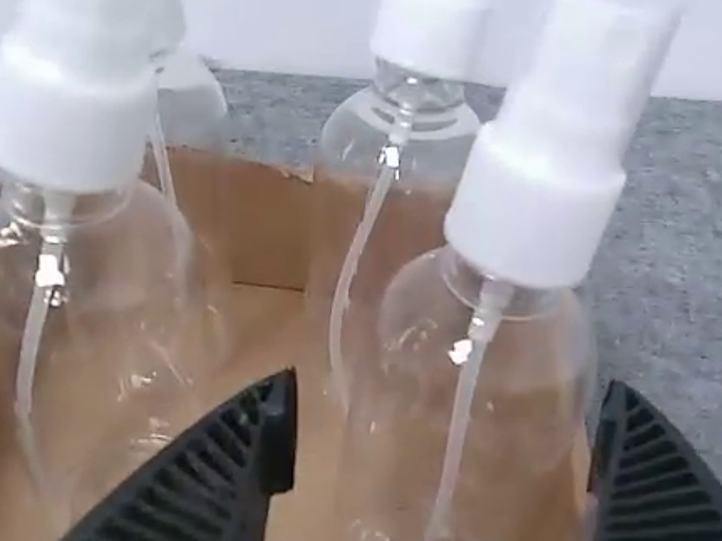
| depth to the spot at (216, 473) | 10 cm |
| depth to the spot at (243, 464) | 11 cm |
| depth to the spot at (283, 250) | 28 cm |
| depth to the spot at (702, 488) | 10 cm |
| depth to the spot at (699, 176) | 35 cm |
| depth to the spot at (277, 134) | 39 cm |
